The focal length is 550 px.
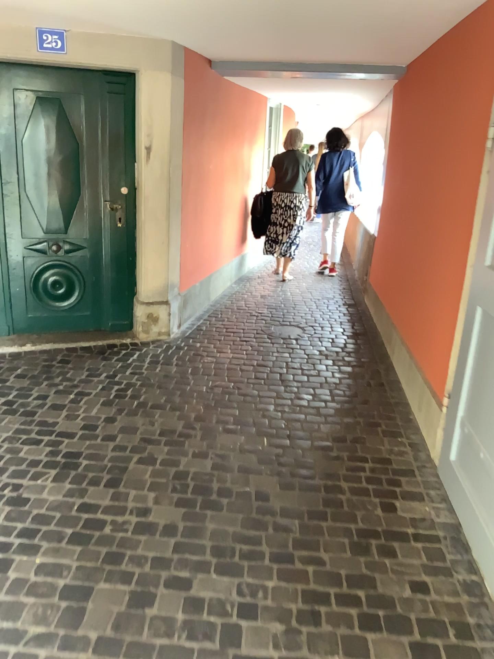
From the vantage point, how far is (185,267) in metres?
4.39

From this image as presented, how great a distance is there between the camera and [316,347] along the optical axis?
13.6 feet

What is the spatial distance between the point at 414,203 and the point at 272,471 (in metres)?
2.07

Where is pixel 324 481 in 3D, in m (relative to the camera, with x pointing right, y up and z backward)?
(0.36, -0.73, -2.53)

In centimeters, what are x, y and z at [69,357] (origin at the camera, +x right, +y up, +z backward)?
(-122, -25, -382)

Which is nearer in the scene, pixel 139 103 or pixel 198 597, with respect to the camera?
pixel 198 597

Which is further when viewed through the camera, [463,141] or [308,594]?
[463,141]

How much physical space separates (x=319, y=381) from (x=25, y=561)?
6.96 feet

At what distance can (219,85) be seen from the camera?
462 centimetres

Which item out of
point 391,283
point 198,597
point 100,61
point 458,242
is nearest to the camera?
point 198,597

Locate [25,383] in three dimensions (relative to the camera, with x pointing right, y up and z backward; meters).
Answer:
(-1.35, -0.38, -3.38)

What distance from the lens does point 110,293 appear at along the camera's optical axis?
4172mm

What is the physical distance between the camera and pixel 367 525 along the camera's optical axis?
88.7 inches

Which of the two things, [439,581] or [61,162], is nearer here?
[439,581]

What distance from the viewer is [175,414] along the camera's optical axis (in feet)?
10.2

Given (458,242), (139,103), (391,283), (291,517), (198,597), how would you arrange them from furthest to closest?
(391,283), (139,103), (458,242), (291,517), (198,597)

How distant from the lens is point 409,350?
3508mm

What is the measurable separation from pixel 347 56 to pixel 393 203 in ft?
3.64

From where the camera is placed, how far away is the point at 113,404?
3184mm

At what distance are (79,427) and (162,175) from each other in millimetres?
1952

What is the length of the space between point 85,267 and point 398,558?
295 cm

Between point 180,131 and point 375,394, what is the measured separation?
89.4 inches

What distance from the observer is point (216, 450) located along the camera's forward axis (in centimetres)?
276
